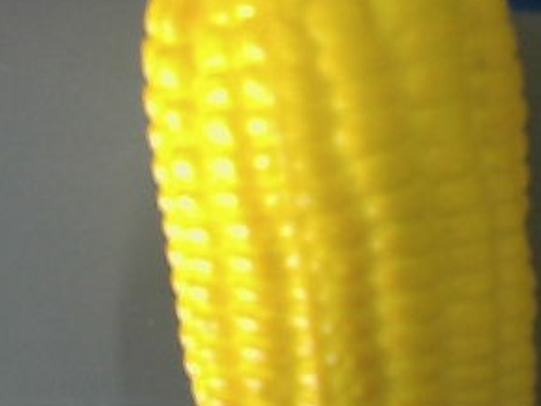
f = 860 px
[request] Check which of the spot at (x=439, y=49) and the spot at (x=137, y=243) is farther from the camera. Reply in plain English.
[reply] The spot at (x=137, y=243), I'd say.
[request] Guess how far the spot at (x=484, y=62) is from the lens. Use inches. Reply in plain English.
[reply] About 4.2 in from the camera.
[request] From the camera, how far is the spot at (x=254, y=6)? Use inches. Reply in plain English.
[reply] It's 4.1 in away.
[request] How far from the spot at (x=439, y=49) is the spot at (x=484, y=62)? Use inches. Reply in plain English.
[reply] It comes to 0.3 in.
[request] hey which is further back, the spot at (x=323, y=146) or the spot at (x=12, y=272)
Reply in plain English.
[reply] The spot at (x=12, y=272), I'd say.
